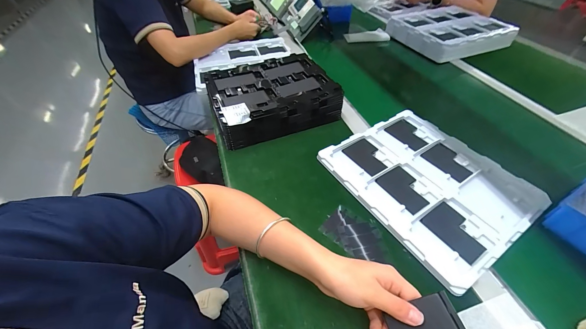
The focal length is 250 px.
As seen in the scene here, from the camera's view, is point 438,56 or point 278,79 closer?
point 278,79

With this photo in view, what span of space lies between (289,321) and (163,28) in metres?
0.833

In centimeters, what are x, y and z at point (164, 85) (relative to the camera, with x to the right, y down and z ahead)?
(-50.9, -31.3, 98.4)

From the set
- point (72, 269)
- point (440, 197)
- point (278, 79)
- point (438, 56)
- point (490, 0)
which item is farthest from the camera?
point (490, 0)

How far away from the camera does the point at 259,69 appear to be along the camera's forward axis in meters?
0.645

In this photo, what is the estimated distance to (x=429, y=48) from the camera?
82.6 centimetres

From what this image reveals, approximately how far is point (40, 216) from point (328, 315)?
0.322 metres

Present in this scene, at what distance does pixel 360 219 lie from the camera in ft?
1.394

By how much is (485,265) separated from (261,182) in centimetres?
38.1

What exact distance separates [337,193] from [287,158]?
0.132 metres

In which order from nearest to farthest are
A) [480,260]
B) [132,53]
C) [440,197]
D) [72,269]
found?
1. [72,269]
2. [480,260]
3. [440,197]
4. [132,53]

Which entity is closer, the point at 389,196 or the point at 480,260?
the point at 480,260

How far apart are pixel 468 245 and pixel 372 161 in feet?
0.699

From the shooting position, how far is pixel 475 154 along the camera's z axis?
51.1cm

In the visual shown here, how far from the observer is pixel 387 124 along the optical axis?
591 mm

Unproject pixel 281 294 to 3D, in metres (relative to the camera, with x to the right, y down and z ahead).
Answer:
(-0.015, 0.178, 0.339)

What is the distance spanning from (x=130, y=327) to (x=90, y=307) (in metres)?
0.036

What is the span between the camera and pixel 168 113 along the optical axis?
102.8 centimetres

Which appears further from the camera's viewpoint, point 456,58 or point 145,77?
point 145,77

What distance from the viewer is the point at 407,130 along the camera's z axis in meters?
0.583

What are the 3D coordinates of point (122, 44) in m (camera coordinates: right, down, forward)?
(-0.588, -0.417, 0.858)

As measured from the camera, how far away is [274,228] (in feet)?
1.074

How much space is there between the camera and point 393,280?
0.863ft
